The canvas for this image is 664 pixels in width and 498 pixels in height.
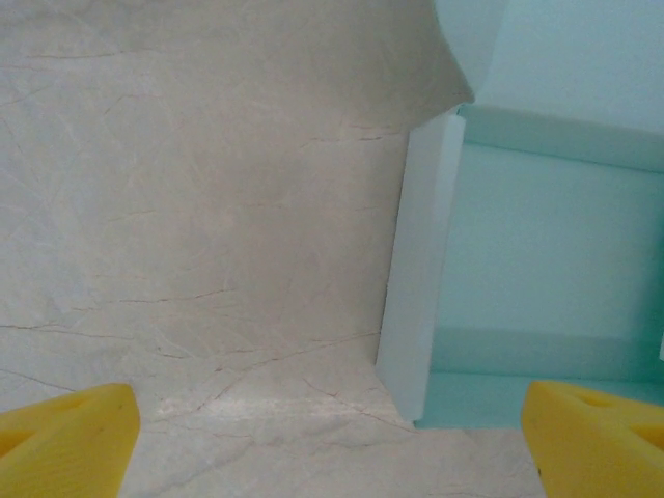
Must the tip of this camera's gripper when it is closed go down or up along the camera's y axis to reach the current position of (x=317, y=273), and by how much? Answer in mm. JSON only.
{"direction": "up", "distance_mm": 26}

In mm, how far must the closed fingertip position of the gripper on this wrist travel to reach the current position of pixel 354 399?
89

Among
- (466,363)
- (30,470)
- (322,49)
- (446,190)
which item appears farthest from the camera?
(466,363)

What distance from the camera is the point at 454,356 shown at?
180mm

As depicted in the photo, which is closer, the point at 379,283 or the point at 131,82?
the point at 131,82

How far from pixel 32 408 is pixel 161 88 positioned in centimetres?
11.3

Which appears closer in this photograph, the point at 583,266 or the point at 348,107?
the point at 348,107

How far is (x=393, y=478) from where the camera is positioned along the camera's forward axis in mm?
185

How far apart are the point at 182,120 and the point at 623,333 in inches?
8.54

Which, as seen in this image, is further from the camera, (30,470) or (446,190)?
(446,190)

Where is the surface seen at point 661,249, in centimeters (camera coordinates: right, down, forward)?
(15.6, 0.0, 18.8)

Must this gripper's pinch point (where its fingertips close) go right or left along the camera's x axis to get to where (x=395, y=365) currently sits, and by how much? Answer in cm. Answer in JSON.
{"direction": "right", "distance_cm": 2.5}

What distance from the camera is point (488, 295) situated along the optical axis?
17.8 cm

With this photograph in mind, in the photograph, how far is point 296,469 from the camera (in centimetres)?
17.7

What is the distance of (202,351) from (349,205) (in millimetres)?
83

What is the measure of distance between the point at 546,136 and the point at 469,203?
0.123 ft

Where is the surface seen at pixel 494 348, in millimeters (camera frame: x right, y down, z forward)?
(76, 44, 182)

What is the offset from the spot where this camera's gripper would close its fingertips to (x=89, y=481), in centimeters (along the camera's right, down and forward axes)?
(-4.5, 0.9, -1.7)

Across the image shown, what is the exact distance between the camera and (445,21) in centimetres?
15.8

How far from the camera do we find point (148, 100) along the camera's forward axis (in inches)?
5.78

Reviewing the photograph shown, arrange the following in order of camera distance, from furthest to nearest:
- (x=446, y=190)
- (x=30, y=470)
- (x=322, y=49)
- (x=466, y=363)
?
1. (x=466, y=363)
2. (x=322, y=49)
3. (x=446, y=190)
4. (x=30, y=470)

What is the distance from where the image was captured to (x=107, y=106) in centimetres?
14.5

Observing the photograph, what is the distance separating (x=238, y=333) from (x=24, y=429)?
0.096 m

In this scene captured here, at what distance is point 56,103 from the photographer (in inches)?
5.61

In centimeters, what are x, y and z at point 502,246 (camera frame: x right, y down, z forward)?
(7.6, -0.2, 17.6)

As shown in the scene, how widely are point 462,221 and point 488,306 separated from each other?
0.040 meters

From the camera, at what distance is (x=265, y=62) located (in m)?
0.151
